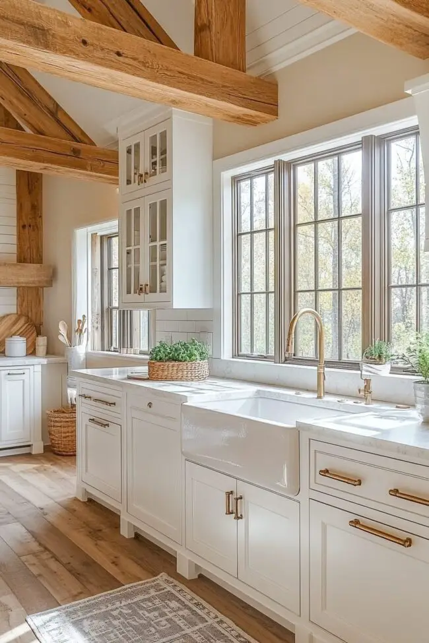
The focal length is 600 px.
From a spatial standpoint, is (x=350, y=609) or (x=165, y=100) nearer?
(x=350, y=609)

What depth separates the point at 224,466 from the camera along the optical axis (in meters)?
2.64

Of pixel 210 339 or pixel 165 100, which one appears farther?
pixel 210 339

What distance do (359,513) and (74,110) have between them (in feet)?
13.9

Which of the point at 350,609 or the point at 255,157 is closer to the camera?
the point at 350,609

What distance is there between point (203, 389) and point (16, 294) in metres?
3.81

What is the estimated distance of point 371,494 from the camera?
6.48 ft

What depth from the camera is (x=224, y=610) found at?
263 centimetres

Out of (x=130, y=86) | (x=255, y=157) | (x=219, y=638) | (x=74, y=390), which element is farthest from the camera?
(x=74, y=390)

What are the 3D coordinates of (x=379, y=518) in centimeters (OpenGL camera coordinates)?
(54, -64, -195)

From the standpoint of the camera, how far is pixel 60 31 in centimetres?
262

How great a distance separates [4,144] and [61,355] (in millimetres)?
2394

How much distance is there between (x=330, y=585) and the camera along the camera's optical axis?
212 centimetres

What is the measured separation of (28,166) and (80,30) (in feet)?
7.13

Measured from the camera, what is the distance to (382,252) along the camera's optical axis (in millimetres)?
2932

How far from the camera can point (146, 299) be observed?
3.99m

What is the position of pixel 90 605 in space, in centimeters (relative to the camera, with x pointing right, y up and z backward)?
(-55, -127, -268)

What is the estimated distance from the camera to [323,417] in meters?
2.81

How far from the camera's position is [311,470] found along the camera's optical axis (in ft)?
7.26

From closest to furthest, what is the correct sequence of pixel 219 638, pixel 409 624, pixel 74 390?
pixel 409 624
pixel 219 638
pixel 74 390

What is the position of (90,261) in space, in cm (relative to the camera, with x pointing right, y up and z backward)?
(-120, 58, -581)

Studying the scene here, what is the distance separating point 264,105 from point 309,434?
1995mm

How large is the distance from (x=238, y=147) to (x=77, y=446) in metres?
2.28
